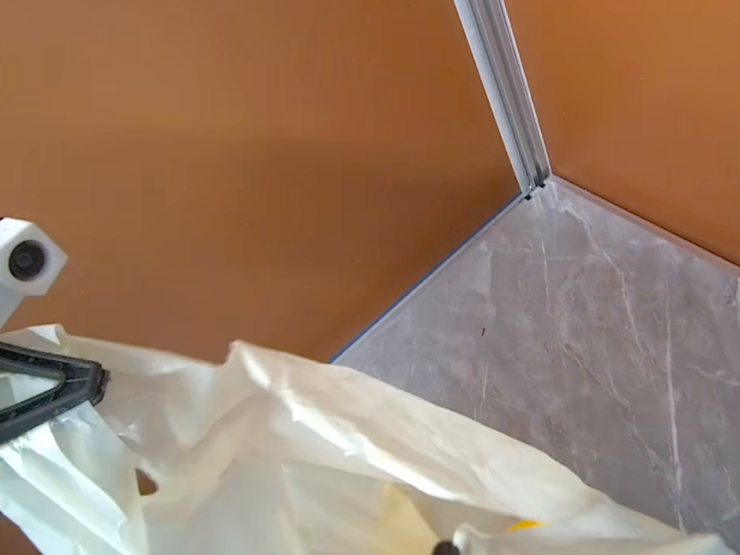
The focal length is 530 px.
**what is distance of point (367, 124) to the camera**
66.1 cm

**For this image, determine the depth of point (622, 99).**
54.2 cm

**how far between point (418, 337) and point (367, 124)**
25.9 cm

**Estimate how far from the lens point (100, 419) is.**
27.9 cm

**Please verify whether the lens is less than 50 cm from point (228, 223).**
nope

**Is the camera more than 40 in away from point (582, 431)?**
nope

